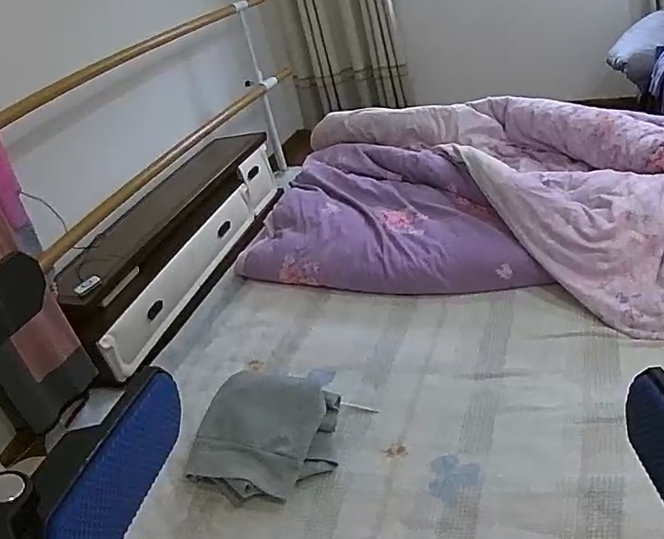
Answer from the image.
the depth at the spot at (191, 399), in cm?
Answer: Approximately 111.3 cm.
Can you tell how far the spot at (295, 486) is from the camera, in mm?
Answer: The spot at (295, 486) sits about 884 mm away.
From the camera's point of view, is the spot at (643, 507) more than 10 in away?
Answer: yep
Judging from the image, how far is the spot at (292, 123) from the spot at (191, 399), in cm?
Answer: I get 287.9 cm.
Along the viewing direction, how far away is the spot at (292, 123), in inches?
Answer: 146.0 in, roughly.
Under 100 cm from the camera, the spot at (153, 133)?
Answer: nope
